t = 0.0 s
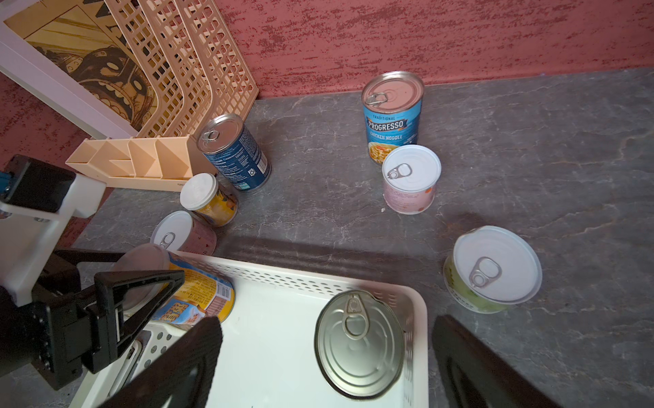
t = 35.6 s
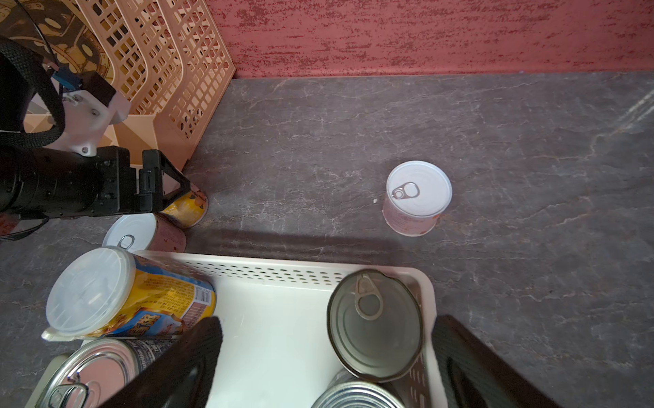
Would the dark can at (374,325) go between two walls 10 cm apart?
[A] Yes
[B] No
[A]
